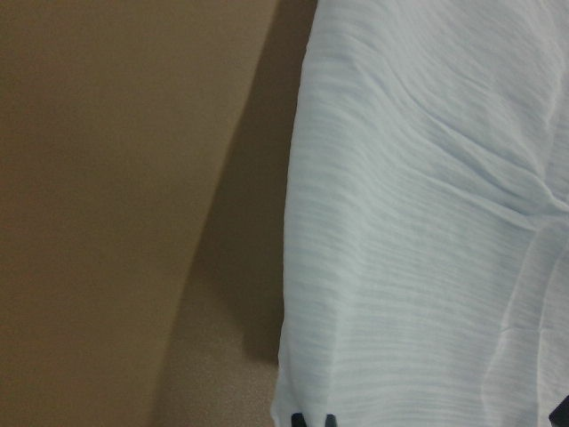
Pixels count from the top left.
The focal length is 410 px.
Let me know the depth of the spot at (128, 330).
0.171 m.
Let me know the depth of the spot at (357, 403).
0.201 m.
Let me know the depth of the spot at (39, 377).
0.161 m.
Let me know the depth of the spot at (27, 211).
0.154 m.
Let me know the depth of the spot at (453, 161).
0.212 m.
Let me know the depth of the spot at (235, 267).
0.183 m.
